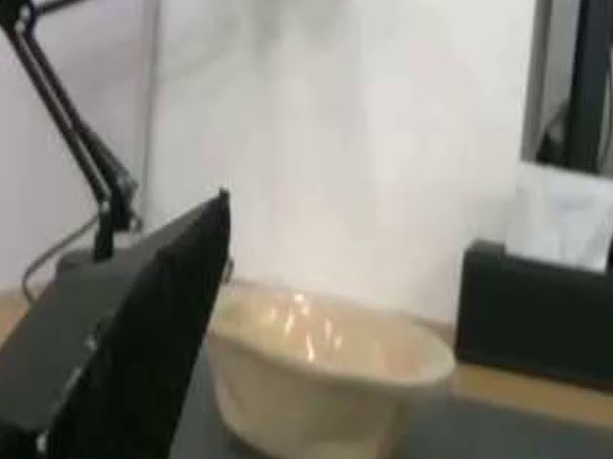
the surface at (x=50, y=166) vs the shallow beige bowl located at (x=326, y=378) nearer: The shallow beige bowl located at (x=326, y=378)
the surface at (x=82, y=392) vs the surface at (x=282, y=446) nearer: The surface at (x=82, y=392)
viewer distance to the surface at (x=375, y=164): 96.7 cm
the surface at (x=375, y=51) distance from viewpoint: 96.3 cm
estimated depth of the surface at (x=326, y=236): 99.5 cm
